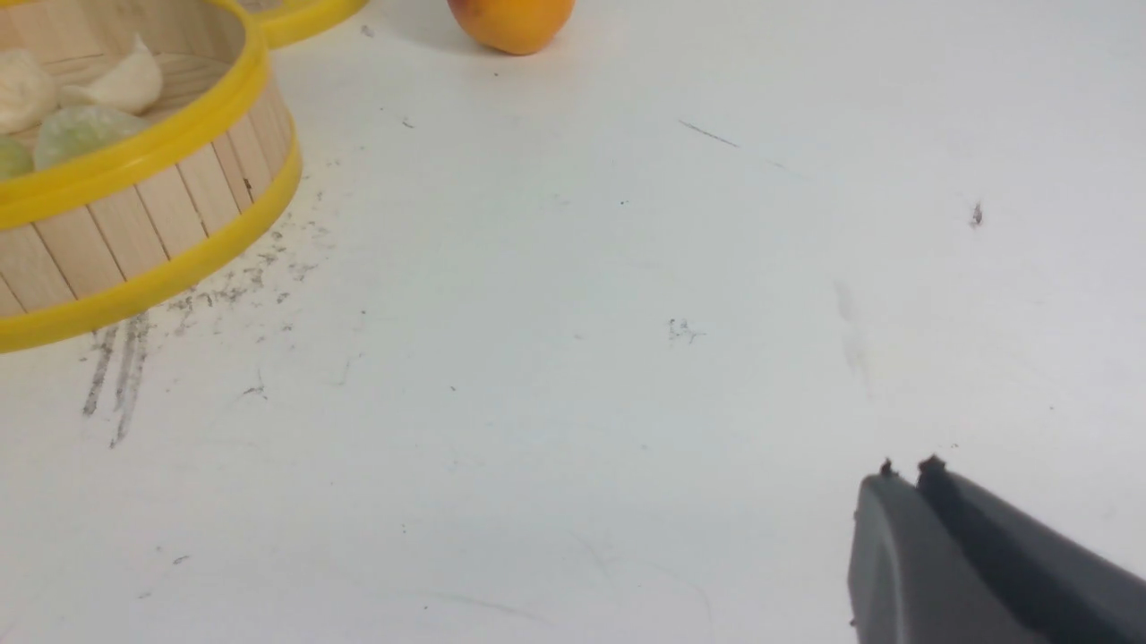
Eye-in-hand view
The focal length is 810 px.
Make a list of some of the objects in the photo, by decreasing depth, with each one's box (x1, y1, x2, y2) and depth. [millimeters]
white dumpling: [0, 49, 57, 134]; 394 mm
white dumpling: [60, 34, 163, 114]; 393 mm
green dumpling: [0, 136, 33, 182]; 343 mm
green dumpling: [33, 106, 150, 171]; 341 mm
yellow bamboo steamer basket: [0, 0, 302, 352]; 315 mm

